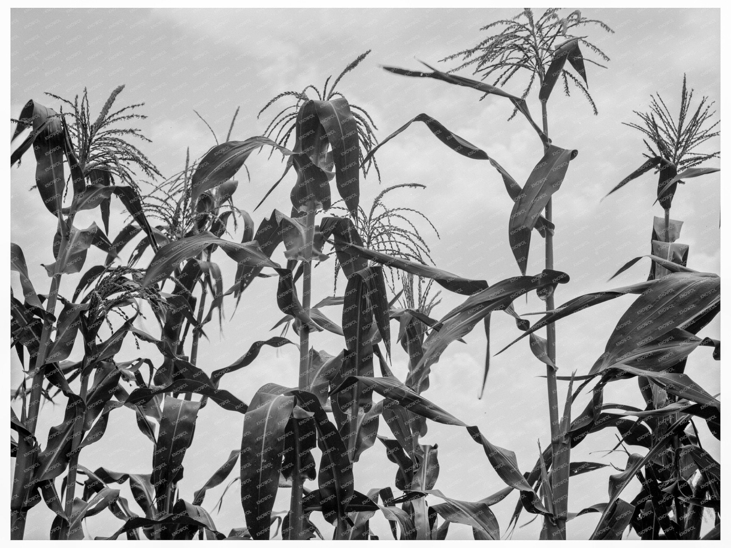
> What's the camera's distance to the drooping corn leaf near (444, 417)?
about 2.24 metres
